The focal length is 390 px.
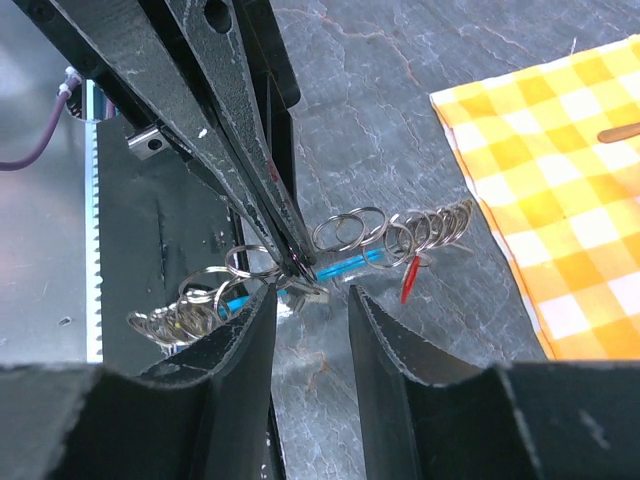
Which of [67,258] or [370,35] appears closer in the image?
[67,258]

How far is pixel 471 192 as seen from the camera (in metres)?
0.308

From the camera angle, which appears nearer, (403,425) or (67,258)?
(403,425)

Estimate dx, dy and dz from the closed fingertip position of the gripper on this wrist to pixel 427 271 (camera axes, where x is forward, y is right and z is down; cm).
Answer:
(14.0, 8.3, 0.2)

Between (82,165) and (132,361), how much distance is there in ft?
0.655

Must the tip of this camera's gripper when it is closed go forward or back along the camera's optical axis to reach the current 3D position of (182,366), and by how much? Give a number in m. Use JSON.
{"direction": "back", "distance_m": 0.071}

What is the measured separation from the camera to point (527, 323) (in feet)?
0.875

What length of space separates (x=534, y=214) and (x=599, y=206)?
0.046 m

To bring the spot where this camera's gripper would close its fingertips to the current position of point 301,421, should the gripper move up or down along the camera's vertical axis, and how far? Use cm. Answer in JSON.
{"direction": "down", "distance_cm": 10.1}

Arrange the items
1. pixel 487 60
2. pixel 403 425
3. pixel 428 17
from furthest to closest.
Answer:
pixel 428 17 > pixel 487 60 > pixel 403 425

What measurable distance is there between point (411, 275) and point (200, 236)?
0.172 meters

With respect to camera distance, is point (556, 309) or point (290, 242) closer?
point (290, 242)

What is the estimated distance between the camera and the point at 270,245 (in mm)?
130

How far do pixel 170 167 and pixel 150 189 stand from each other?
0.087 feet

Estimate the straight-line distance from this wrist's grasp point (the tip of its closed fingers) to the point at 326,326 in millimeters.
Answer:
142

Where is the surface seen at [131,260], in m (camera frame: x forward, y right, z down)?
(0.321, -0.154, 0.016)

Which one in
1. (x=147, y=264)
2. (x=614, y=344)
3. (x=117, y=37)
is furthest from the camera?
(x=147, y=264)

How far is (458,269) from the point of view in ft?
0.942

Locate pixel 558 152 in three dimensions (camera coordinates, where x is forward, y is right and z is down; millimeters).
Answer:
(305, 189, -69)

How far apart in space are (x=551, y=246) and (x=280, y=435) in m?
0.231

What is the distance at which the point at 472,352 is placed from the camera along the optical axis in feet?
0.868

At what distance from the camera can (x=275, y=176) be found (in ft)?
0.415

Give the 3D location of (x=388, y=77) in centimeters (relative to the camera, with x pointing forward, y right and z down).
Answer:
(36.3, 6.5, -15.2)

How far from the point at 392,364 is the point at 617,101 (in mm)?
360

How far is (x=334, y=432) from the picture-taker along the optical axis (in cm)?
25.7

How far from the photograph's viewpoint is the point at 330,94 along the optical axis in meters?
0.364

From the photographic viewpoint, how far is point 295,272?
5.46 inches
